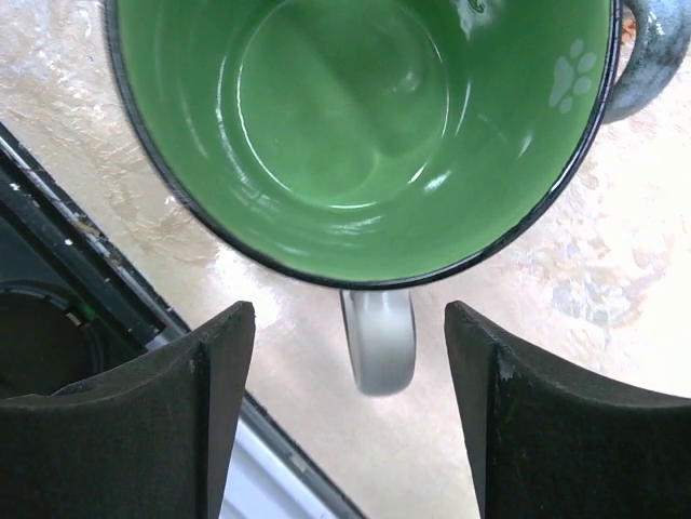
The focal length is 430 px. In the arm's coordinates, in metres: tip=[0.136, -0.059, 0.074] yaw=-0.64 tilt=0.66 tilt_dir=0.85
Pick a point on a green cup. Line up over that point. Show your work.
Green cup: pixel (368, 145)
Going straight down, the gripper lands at: (349, 310)
Offset right in the picture ≈ 0.011 m
Offset up in the picture ≈ 0.058 m
Picture right, in the arm's axes = (cos(yaw), sin(yaw)) = (cos(-0.64), sin(-0.64)) = (0.802, -0.597)
Picture up, in the arm's axes = (-sin(yaw), cos(yaw)) = (0.597, 0.802)
Move = offset right × picture right + offset up × picture up = 0.011 × (0.802, -0.597) + 0.058 × (0.597, 0.802) = (0.043, 0.040) m
Goal = tip + move = (0.136, -0.059) + (0.043, 0.040) = (0.179, -0.019) m
Distance to move = √(0.043² + 0.040²) = 0.059 m
Already lined up (within 0.02 m)? 0.059 ≥ 0.02, so no
